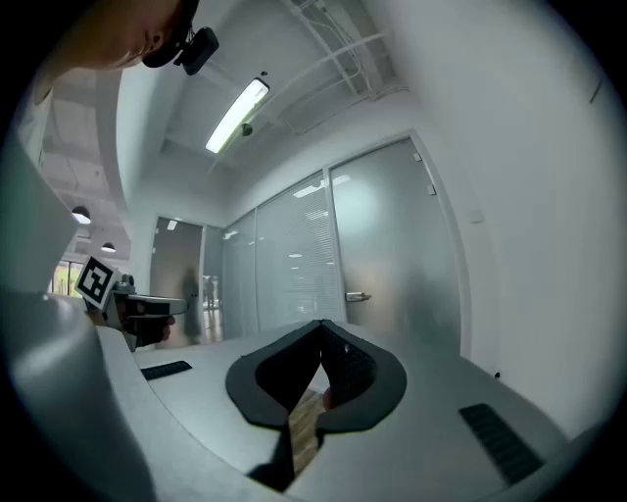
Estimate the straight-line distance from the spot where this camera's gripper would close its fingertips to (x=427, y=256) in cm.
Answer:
107.2

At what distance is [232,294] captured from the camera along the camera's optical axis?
2.129 m

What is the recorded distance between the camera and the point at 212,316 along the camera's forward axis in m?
2.113

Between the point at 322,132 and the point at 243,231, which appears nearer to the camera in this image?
the point at 322,132

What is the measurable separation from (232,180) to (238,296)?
2369 millimetres

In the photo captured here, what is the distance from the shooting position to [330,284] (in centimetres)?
123.1

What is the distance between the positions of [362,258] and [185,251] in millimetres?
2700

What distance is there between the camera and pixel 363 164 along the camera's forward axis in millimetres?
1216

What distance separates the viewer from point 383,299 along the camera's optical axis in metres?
0.995

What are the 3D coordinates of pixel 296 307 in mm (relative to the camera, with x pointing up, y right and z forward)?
(-594, -199, 1415)

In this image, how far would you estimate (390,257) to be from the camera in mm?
1012

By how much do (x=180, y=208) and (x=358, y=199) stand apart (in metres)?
2.775

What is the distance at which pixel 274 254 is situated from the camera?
167.3cm

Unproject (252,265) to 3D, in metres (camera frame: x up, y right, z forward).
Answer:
(-0.230, -0.863, 1.895)

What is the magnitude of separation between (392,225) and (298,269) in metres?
0.939

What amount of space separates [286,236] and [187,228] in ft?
6.446

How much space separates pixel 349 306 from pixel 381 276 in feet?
1.174

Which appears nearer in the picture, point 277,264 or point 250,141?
point 277,264

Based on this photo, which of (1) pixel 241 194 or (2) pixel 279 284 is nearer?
(2) pixel 279 284

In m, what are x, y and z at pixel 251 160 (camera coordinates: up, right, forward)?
(1.651, -1.220, 2.410)

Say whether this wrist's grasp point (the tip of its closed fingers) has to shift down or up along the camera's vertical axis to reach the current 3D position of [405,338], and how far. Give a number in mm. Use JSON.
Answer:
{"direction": "down", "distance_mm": 587}

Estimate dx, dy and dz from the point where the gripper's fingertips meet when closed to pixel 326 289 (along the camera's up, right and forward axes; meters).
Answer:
(-0.306, 0.097, 1.139)

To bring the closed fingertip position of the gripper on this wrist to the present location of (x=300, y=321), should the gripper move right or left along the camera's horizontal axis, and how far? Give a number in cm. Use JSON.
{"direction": "left", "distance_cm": 15.1}

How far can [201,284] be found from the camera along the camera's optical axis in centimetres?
208.7

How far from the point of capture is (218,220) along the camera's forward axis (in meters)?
2.494
